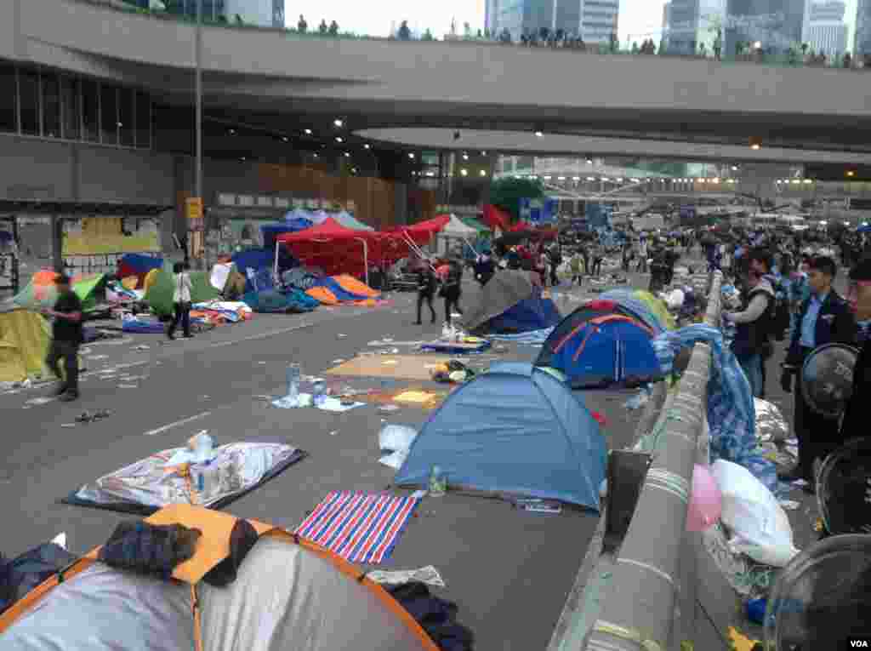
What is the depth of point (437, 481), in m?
7.570
